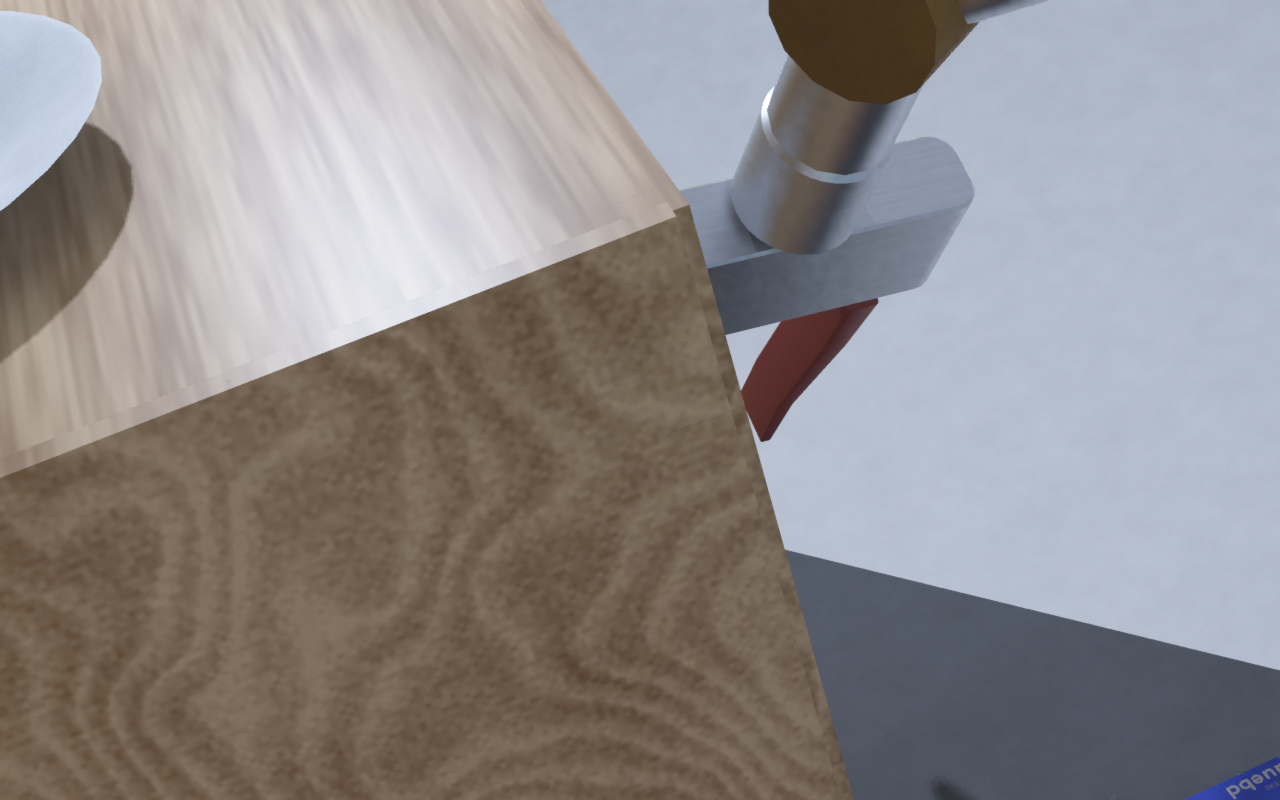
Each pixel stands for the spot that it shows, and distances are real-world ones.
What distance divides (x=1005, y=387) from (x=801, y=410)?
213mm

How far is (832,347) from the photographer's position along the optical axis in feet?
2.612

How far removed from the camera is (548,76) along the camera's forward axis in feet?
1.529

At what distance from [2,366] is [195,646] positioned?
65 mm

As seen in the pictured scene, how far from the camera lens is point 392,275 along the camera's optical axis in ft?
1.366

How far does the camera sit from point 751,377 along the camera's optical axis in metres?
0.847

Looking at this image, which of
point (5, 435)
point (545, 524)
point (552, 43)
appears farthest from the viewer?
point (552, 43)

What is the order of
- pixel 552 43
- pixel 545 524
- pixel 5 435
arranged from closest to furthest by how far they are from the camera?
pixel 5 435, pixel 545 524, pixel 552 43

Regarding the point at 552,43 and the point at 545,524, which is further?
the point at 552,43

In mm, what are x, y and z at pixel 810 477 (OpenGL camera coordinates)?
(172, -78, -2237)

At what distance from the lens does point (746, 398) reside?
85.6 cm

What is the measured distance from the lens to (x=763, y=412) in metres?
0.844

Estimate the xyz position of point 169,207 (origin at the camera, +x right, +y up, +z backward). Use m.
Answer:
(-0.098, 0.040, -0.461)

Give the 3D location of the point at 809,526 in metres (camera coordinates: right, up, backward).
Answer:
(0.166, -0.124, -2.176)

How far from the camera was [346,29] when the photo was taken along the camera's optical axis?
1.674ft

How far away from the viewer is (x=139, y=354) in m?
0.416

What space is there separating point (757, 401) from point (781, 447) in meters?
1.446

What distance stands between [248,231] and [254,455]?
0.059m

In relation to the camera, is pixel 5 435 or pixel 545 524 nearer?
pixel 5 435

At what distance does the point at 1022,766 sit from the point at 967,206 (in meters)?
0.244

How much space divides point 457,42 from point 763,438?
1.255 ft

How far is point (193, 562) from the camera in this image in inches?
16.30

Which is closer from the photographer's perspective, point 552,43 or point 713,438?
point 713,438
